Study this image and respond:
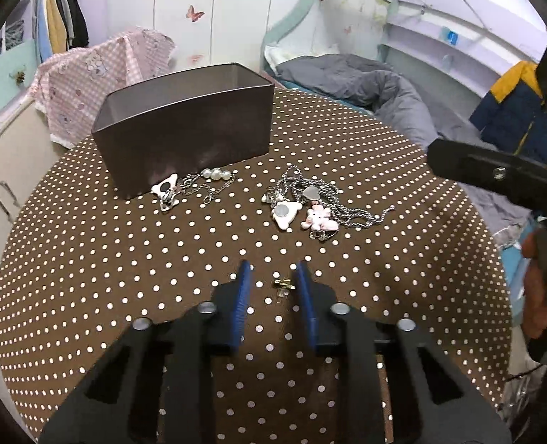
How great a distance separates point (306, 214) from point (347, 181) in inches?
2.27

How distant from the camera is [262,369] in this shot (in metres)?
0.095

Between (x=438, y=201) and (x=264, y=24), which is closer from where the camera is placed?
(x=438, y=201)

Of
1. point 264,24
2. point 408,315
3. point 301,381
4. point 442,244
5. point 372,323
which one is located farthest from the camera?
point 264,24

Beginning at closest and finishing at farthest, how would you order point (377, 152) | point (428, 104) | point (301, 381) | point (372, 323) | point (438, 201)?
point (372, 323) < point (301, 381) < point (438, 201) < point (377, 152) < point (428, 104)

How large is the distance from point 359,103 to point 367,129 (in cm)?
93.1

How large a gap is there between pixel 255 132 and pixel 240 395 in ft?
0.604

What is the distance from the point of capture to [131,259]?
0.404 feet

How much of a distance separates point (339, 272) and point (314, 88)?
1180mm

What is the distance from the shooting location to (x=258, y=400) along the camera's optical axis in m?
0.084

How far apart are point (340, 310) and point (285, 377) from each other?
54mm

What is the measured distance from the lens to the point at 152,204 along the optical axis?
15.2 centimetres

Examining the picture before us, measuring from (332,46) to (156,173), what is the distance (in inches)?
74.41

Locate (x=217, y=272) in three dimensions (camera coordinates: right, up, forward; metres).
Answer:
(-0.033, -0.030, 0.126)

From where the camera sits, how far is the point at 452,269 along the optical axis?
0.449ft

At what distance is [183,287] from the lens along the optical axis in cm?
11.8

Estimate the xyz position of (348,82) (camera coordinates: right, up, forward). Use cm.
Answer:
(39.4, 72.9, 94.4)

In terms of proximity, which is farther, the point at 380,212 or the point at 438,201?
the point at 438,201

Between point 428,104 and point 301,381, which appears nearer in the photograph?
point 301,381

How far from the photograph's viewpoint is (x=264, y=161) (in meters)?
0.191

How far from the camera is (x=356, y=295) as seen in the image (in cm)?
12.4

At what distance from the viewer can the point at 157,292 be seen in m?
0.113

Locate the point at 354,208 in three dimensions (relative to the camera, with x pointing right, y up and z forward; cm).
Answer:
(6.4, 1.0, 16.6)
